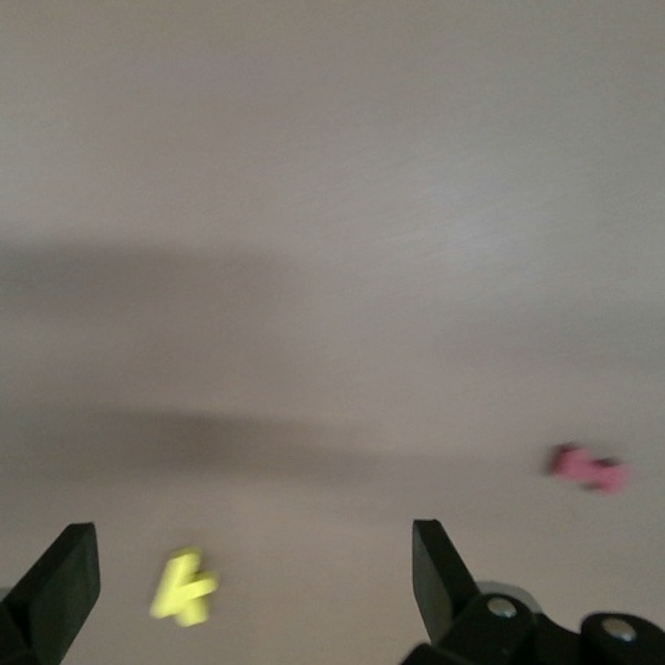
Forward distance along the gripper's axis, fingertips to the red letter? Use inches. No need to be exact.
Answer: about 4 inches
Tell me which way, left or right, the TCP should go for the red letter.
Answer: right
